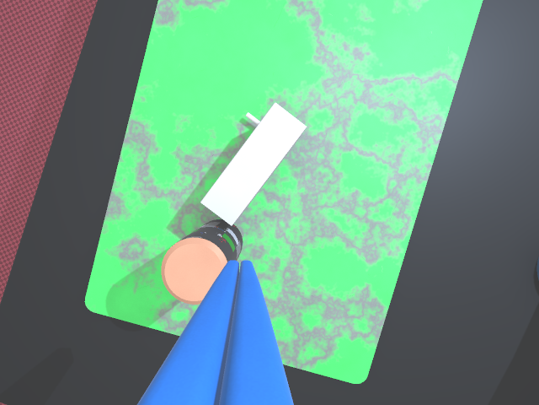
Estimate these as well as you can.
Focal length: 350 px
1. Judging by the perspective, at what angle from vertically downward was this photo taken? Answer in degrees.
4
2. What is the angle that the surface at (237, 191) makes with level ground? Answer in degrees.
0
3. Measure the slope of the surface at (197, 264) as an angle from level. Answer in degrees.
0
